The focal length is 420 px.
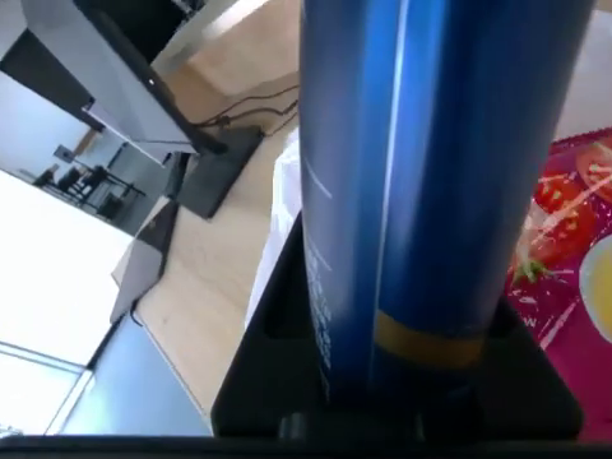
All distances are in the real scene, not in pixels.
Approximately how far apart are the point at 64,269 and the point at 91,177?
1.779 m

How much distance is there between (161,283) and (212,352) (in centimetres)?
26.7

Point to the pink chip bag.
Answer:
[606,267]

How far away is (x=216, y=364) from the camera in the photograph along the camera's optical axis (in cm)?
47.5

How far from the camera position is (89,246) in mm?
3182

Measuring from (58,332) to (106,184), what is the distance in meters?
2.032

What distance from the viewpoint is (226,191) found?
2.324ft

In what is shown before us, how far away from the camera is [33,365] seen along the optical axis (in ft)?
9.613

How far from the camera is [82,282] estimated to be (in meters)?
3.134

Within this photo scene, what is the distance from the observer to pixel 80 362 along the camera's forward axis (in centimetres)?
310.1

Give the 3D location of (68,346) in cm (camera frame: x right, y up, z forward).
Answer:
(-165.9, -82.2, 306.8)

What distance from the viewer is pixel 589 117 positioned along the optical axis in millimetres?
178

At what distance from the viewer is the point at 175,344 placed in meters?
0.573

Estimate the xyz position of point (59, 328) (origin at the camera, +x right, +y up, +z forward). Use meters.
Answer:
(-1.703, -0.689, 3.041)

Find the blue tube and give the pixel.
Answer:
(439, 166)
